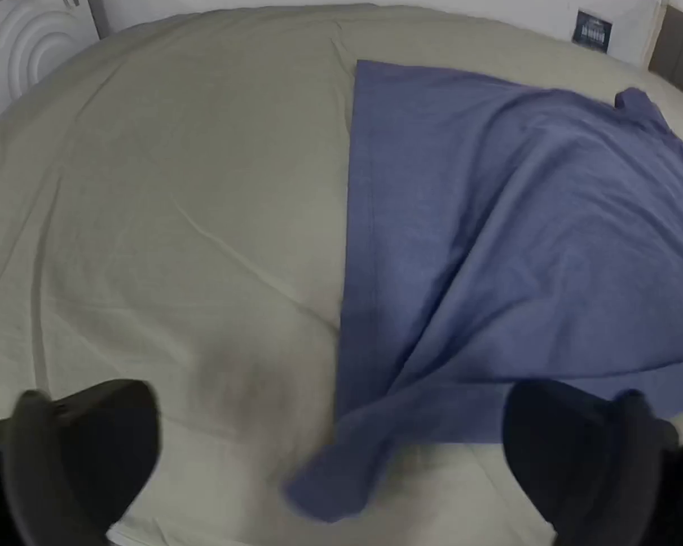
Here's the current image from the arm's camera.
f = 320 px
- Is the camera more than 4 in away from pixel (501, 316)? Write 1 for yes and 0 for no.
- 1
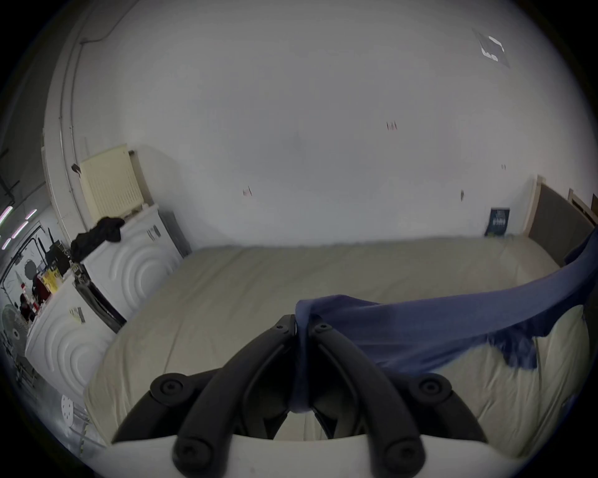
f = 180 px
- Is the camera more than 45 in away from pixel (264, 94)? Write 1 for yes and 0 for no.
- 0
